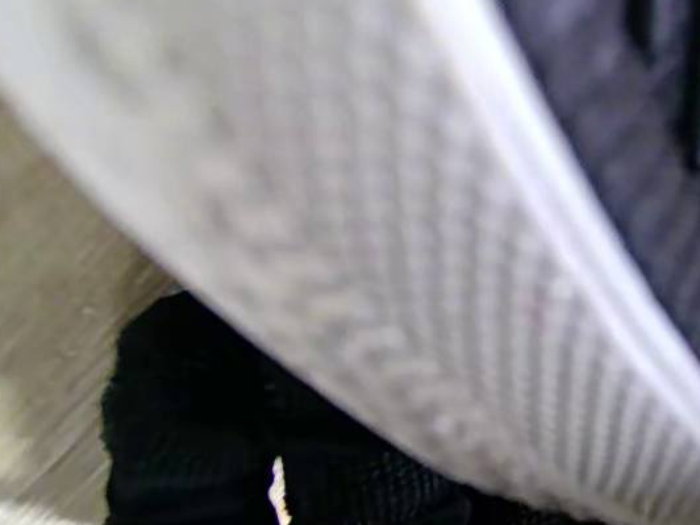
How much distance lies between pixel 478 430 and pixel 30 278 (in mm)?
53

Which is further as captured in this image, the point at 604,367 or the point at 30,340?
the point at 30,340

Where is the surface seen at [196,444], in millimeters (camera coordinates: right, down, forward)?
(-16, 20, 85)

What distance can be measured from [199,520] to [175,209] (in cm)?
5.3

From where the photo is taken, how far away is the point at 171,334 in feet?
0.285

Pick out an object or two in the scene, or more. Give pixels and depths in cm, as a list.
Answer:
- shoe [411, 150]: 3.9 cm

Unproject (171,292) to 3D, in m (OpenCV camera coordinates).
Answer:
(-0.020, 0.004, 0.091)

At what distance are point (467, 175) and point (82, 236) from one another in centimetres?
5.6

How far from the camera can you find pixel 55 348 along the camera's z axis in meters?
0.092

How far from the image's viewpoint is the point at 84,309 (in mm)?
91

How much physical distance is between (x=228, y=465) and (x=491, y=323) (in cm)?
5.0

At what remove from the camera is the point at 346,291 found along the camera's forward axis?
0.046 metres

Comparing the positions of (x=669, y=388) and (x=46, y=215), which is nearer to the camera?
(x=669, y=388)

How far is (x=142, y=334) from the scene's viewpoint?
0.287ft

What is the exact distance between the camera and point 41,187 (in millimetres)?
78

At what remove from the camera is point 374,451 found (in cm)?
8.1

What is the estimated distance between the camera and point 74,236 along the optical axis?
0.084 m
